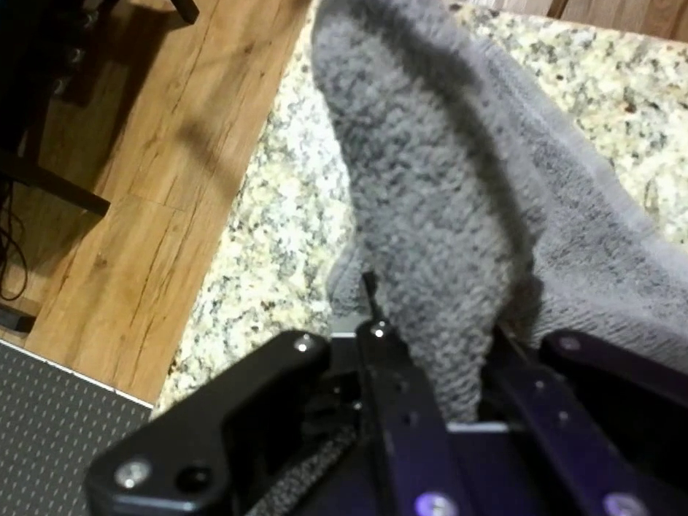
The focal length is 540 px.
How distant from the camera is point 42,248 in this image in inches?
49.67

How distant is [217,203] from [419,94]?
3.823 ft

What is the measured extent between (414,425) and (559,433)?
23 millimetres

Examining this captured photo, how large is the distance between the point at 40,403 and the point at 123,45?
90.9cm

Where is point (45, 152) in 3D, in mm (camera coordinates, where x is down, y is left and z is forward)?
(-269, 756, 1311)

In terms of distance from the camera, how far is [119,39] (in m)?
1.353

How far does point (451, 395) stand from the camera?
4.52 inches

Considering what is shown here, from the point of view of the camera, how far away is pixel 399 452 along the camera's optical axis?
80mm

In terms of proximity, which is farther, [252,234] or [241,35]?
[241,35]

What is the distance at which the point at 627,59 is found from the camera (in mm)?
284

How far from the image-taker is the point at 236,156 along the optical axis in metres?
1.245

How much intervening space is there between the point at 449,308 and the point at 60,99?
1.496 metres

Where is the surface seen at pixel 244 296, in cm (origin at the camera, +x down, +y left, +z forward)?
(2.1, 5.4, 28.6)

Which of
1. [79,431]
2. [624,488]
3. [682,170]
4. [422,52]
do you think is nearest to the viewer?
[624,488]

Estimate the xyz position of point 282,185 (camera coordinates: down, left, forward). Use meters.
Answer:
(-0.040, 0.034, 0.297)

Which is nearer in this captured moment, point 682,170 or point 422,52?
point 422,52

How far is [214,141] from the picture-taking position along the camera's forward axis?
49.59 inches

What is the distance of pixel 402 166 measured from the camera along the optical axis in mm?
110

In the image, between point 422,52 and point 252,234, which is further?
point 252,234

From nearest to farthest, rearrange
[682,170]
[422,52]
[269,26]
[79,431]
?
[422,52] → [682,170] → [79,431] → [269,26]

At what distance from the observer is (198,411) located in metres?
0.096

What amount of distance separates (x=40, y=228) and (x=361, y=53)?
54.69 inches

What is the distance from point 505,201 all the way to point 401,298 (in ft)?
0.098
